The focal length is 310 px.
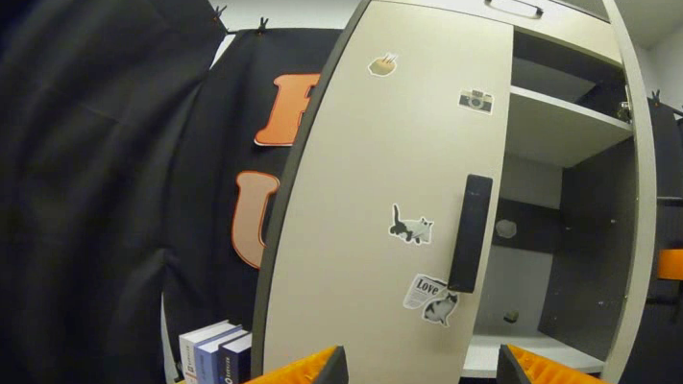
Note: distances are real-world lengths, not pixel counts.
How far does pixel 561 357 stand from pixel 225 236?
91.4cm

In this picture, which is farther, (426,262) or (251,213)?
(251,213)

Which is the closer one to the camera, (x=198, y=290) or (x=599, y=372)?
(x=599, y=372)

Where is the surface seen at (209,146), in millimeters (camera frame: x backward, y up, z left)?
(-933, 165, 438)

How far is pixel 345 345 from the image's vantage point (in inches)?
13.30

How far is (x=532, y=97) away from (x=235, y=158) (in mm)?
834

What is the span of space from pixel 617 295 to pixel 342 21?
1693mm

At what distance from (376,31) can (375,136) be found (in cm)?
21.8

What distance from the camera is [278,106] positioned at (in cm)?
93.8

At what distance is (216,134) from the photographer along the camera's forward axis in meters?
0.946

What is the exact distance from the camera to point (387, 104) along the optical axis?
39.1 centimetres

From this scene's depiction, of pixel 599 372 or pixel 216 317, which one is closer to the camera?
pixel 599 372

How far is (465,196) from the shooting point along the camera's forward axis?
0.319 m

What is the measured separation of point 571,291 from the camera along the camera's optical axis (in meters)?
0.454

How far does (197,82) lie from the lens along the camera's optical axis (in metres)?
0.962

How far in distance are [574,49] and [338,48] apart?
1.368ft

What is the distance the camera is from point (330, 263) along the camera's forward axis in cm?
36.0

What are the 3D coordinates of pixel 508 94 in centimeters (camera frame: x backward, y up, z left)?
(-36.6, 16.1, -22.7)

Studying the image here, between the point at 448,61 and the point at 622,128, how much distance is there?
1.025ft

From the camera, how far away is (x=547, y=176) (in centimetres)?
57.9

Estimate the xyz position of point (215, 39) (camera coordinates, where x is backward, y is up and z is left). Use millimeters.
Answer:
(-1004, 658, 539)
